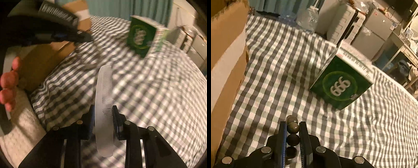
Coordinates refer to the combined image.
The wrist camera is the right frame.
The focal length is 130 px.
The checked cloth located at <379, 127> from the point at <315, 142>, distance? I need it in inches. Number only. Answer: 8.4
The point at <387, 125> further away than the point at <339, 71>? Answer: Yes.
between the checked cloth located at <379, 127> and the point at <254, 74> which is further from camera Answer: checked cloth located at <379, 127>
